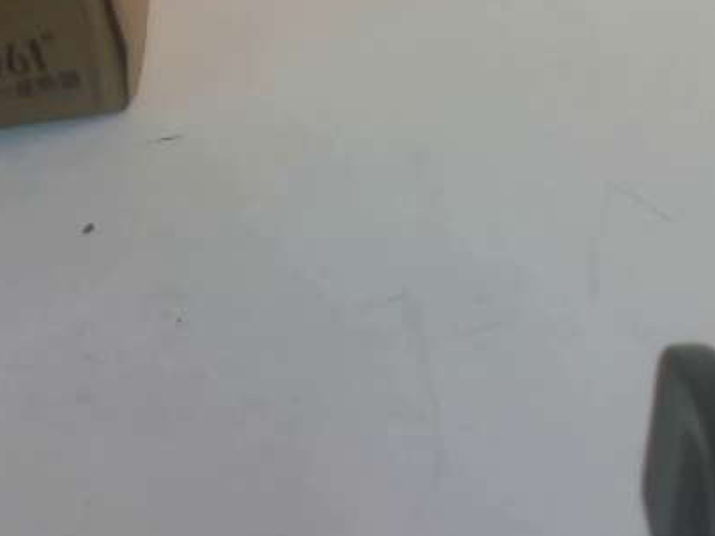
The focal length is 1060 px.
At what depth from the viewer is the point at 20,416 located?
282mm

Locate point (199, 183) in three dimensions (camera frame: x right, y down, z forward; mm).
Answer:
(-51, -28, 343)

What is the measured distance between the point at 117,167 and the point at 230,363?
9.7 centimetres

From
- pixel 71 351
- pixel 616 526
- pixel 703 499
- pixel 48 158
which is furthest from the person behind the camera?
pixel 48 158

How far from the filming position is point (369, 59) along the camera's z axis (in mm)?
385

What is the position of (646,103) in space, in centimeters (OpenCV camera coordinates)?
(9.6, -5.5, 35.6)

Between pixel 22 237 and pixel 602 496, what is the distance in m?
0.189

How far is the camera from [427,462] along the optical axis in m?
0.264

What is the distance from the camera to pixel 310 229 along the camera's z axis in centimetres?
32.4

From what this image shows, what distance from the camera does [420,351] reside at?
288 mm

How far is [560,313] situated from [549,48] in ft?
0.415

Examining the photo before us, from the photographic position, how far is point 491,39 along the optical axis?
0.388 metres

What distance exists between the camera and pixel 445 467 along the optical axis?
26.2 cm

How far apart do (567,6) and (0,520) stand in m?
0.269

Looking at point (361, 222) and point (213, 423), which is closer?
point (213, 423)

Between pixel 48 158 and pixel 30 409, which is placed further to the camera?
pixel 48 158

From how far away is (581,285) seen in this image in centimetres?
30.1

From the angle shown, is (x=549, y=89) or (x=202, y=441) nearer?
(x=202, y=441)

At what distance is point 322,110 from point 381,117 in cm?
2.1

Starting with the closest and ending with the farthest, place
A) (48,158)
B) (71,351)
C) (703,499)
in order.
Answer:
(703,499) < (71,351) < (48,158)

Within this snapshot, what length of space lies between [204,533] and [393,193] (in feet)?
0.413

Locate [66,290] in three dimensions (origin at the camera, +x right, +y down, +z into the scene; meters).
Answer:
(-0.086, 0.007, 0.313)

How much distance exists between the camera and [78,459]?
10.67 inches
